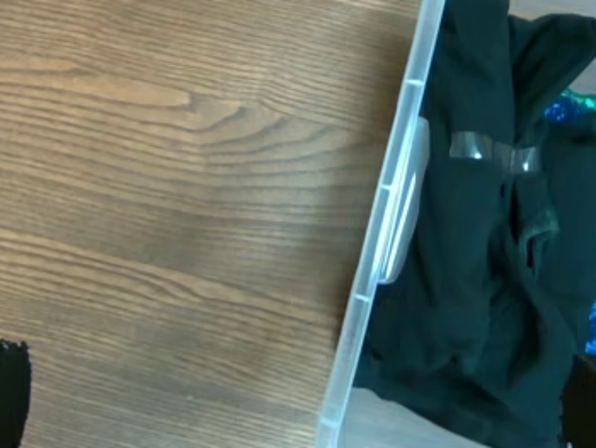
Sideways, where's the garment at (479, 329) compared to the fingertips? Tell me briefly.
Looks like 8.9 cm right.
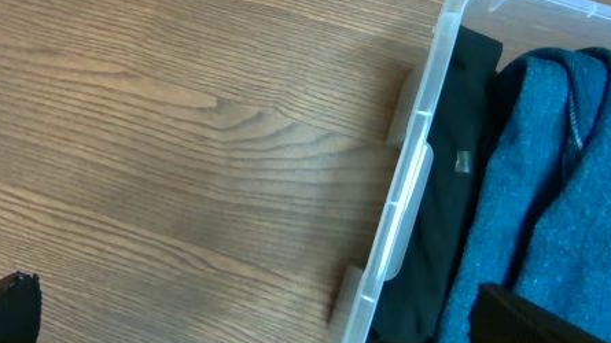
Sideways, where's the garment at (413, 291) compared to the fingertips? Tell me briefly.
Looks like 9.2 cm right.
